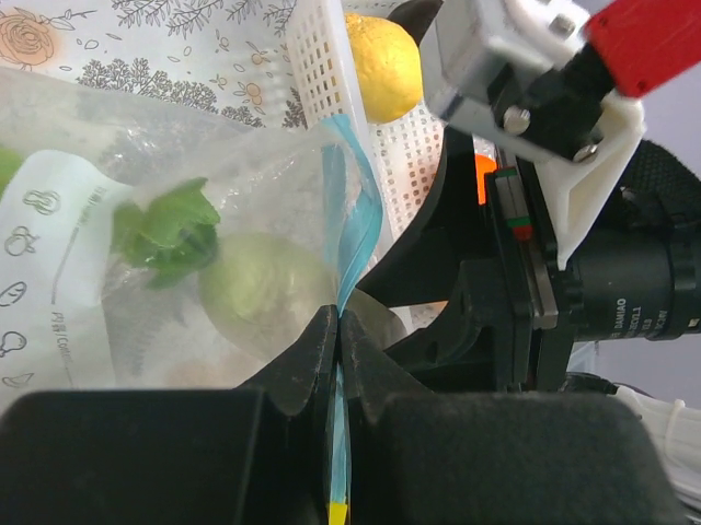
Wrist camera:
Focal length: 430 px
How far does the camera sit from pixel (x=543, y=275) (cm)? 12.6 cm
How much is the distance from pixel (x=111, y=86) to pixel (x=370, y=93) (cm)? 17.3 cm
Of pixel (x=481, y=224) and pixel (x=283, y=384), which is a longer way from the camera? pixel (x=481, y=224)
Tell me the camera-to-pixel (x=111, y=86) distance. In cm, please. 26.8 cm
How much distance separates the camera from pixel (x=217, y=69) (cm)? 30.9 cm
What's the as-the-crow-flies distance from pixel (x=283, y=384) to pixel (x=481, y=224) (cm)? 13.6 cm
